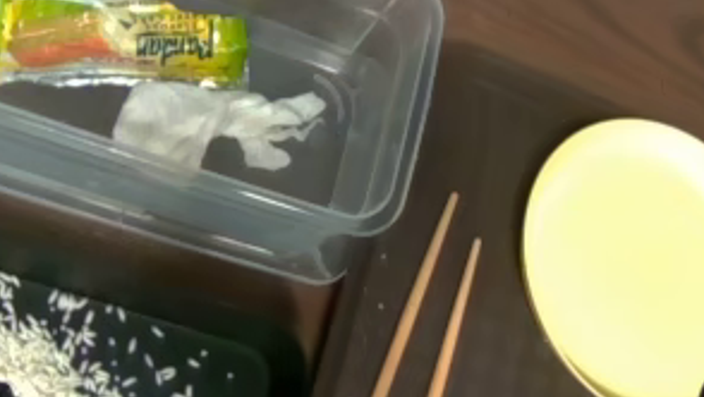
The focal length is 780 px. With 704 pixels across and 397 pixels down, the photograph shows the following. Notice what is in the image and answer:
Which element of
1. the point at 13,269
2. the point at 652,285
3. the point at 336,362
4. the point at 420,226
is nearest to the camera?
the point at 13,269

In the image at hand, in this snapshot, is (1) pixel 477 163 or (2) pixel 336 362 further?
(1) pixel 477 163

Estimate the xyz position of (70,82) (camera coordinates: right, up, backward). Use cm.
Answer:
(-14.5, 6.0, -39.8)

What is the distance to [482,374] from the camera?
0.427m

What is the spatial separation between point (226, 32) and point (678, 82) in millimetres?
318

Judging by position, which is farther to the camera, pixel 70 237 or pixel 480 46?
pixel 480 46

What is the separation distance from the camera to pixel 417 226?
0.441m

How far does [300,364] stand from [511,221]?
0.152 m

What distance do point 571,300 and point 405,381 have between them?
4.45 inches

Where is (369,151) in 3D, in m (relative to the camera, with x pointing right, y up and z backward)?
(0.010, 0.026, -0.423)

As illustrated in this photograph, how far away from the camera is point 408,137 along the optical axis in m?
0.342

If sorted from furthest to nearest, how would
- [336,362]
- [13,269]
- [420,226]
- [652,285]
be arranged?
[652,285] > [420,226] > [336,362] > [13,269]

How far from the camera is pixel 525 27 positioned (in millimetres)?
512

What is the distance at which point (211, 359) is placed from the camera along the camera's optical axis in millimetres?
389

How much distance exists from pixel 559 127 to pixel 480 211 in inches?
3.31

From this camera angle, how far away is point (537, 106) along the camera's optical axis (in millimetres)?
490

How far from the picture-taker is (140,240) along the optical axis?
39.6cm

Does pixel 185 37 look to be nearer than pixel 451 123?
Yes

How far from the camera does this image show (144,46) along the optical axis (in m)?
0.411

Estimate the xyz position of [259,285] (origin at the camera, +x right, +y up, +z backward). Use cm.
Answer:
(-4.7, -4.5, -40.7)

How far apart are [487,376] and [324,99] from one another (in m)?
0.178

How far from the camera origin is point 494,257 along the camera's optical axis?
45.1 centimetres
